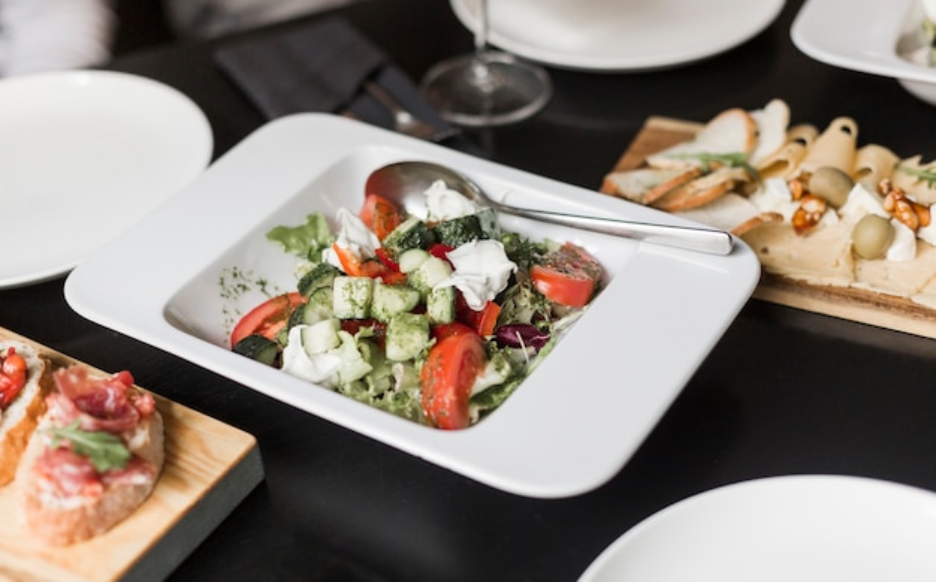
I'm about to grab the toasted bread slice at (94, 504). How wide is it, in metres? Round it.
0.06 m
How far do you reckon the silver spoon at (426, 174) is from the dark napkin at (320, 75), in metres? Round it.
0.22 m
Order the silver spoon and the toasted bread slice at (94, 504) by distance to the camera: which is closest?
the toasted bread slice
